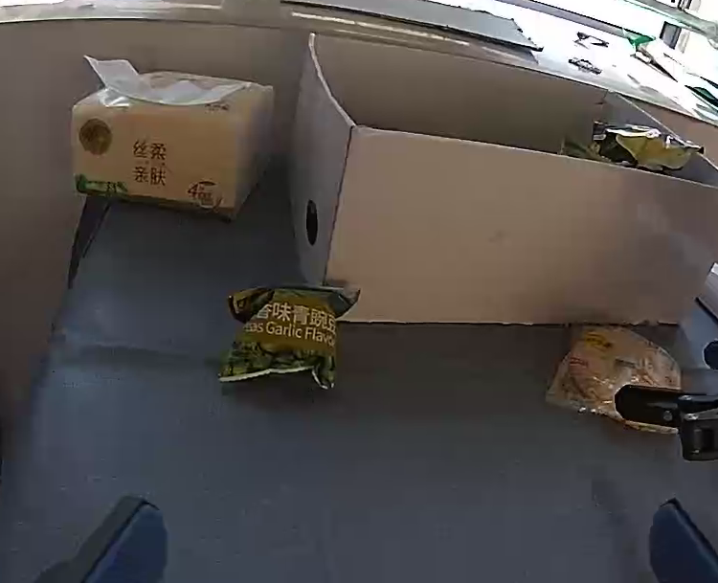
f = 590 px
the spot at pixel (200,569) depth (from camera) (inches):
8
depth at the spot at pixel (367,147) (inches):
11
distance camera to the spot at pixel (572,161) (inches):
12
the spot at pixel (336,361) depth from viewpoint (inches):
13
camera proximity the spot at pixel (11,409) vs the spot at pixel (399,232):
spot at pixel (399,232)
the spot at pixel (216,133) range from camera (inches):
15
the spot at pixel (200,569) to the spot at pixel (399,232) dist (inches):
8
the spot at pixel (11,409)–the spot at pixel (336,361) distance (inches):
23
